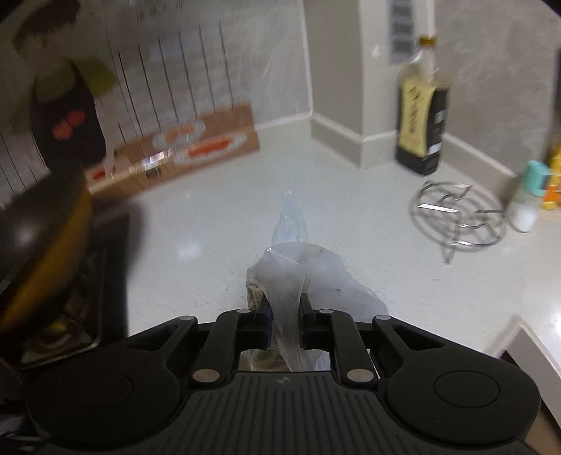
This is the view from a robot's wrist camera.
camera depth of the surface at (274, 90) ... 52.2 cm
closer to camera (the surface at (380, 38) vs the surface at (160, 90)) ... The surface at (380, 38)
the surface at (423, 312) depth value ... 24.8 cm
